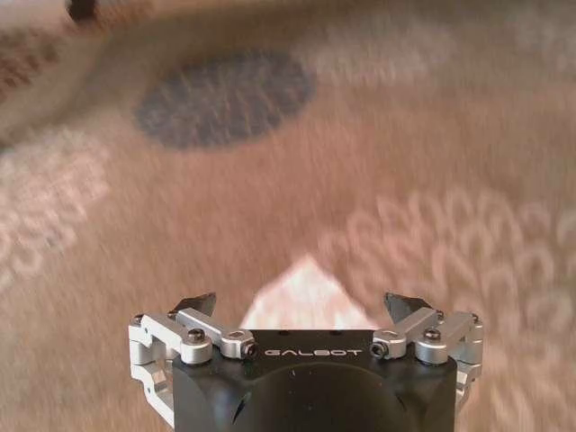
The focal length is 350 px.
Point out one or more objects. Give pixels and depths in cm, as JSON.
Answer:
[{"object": "paper", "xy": [310, 290], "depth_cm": 40.4}]

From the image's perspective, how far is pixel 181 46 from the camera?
2.941ft

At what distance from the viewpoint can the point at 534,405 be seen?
1.011 feet

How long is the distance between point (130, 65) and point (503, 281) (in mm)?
905

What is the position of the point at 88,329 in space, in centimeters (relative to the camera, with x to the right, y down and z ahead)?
(-22.8, 13.1, 41.1)

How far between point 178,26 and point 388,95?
0.673 metres

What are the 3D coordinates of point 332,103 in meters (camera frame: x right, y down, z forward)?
(0.091, -0.210, 0.643)

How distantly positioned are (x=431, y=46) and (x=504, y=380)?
2.185ft

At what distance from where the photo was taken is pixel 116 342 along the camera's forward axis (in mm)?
396

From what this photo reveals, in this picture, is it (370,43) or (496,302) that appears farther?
(370,43)

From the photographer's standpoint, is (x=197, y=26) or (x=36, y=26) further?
(x=36, y=26)

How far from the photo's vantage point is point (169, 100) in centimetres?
73.1

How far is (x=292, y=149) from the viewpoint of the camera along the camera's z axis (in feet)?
1.887

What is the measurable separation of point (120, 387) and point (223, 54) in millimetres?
738

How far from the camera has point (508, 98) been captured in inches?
23.44

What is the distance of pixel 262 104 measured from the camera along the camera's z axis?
673 millimetres

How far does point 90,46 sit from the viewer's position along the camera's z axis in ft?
3.197

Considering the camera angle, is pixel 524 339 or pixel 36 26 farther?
pixel 36 26
